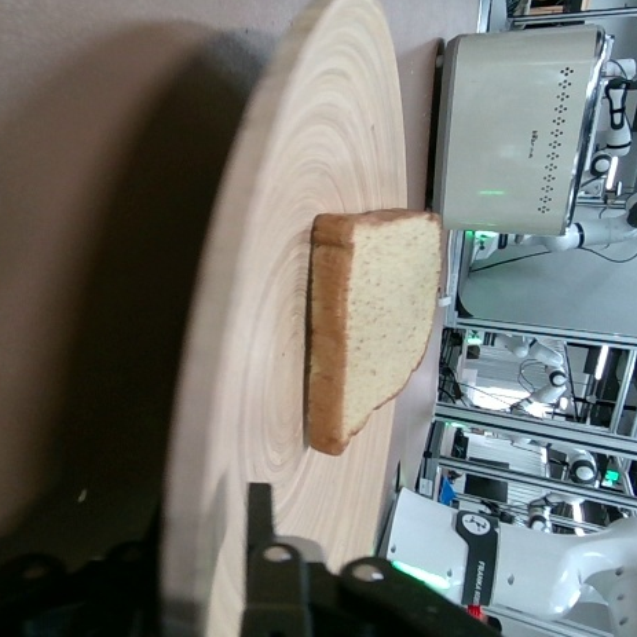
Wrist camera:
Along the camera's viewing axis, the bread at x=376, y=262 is 23.6 centimetres out.
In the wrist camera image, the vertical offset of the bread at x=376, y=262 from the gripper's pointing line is 7.8 centimetres up.
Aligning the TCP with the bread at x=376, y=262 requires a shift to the right.
